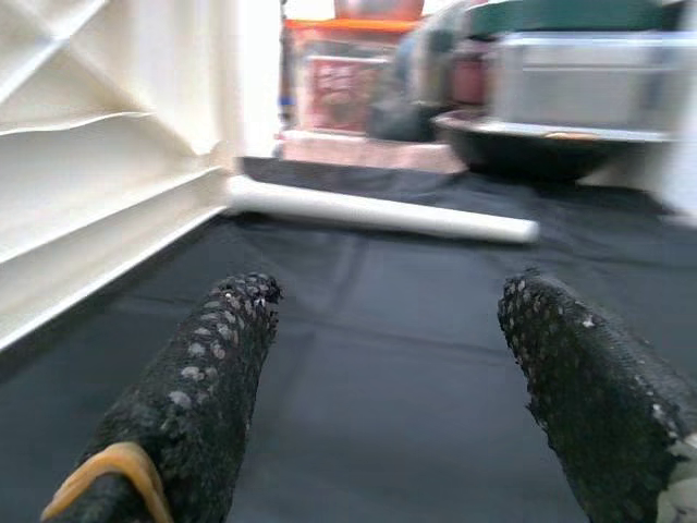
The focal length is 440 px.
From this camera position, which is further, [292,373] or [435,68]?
[435,68]

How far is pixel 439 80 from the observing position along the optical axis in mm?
1024

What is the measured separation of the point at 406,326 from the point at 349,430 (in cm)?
11.0

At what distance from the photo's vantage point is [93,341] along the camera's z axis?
27.8 cm

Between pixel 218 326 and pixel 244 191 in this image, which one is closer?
pixel 218 326

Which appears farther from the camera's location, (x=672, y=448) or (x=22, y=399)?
(x=22, y=399)

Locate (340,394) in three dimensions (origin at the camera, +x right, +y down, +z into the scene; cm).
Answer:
(-0.5, 7.8, 24.7)

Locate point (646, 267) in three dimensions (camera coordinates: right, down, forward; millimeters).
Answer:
(287, 11, 424)

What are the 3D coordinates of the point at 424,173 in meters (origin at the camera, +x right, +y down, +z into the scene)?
(0.132, -0.145, 0.777)

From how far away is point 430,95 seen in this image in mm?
1041

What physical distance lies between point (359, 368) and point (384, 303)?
87mm

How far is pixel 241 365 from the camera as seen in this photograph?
0.076m

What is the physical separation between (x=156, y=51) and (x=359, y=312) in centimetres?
28.2

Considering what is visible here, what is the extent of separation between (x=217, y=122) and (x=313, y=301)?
261 mm

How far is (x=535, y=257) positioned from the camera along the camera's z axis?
438 mm

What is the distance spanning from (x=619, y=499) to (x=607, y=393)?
0.015m

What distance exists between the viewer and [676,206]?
2.079ft

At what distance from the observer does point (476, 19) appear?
820 mm

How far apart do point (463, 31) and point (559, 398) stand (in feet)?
3.299

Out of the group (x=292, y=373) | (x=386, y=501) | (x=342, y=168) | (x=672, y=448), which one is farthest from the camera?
(x=342, y=168)

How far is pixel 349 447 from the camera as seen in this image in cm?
21.2

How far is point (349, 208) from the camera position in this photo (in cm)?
49.9

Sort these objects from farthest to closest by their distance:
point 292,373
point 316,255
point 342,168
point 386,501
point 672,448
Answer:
point 342,168, point 316,255, point 292,373, point 386,501, point 672,448
